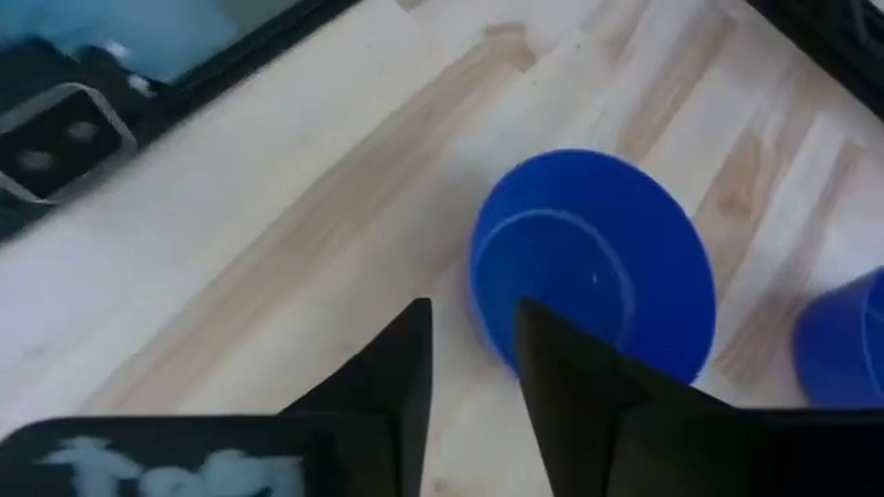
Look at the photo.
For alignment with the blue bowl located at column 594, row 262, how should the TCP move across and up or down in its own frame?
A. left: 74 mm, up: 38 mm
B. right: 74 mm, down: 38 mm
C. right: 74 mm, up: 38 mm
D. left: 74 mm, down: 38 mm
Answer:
B. right: 74 mm, down: 38 mm
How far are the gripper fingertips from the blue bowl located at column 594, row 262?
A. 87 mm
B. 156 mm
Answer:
B. 156 mm
